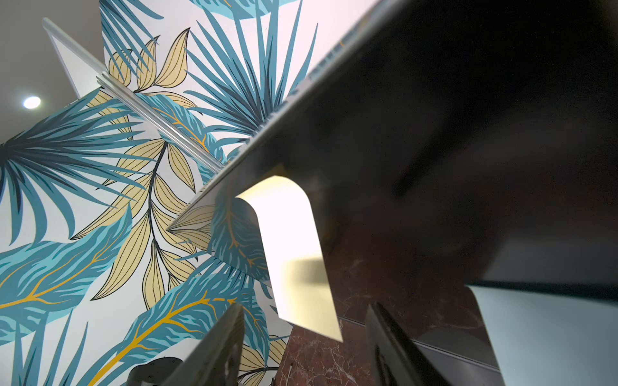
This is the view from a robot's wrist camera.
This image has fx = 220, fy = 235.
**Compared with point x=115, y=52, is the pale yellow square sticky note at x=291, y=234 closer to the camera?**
yes

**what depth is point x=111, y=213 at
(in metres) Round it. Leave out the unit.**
0.61

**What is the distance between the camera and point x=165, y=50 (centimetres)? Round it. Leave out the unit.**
53

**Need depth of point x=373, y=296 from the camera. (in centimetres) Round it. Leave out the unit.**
20

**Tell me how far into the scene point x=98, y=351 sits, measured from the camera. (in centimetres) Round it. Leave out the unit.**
54

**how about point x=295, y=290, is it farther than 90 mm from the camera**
yes

